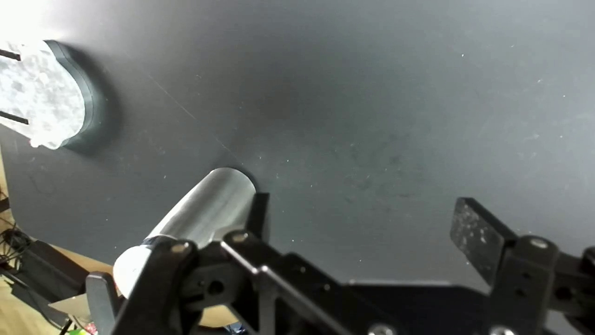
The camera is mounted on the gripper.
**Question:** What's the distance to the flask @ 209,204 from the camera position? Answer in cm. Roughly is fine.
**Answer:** 47 cm

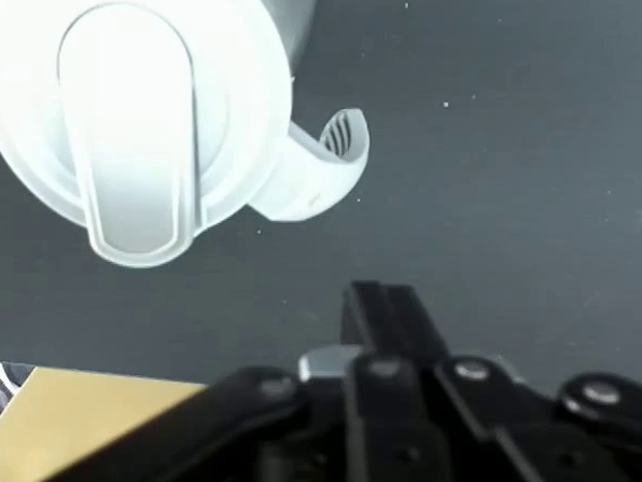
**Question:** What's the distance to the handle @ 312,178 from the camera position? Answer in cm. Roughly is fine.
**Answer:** 25 cm

